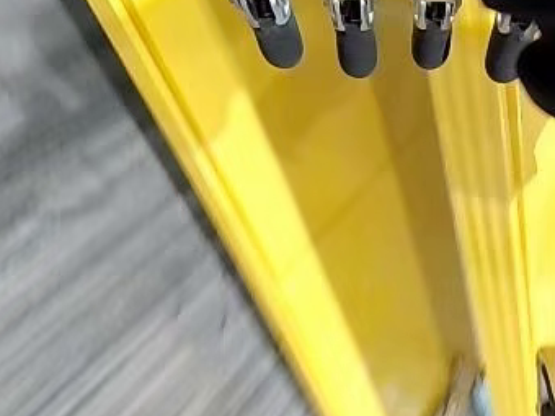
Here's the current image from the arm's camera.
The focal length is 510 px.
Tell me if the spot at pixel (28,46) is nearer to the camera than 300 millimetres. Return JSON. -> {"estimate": false}
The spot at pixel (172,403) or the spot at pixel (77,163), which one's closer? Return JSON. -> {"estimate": "spot at pixel (77,163)"}
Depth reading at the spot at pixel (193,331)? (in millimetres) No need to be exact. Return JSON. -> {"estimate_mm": 788}
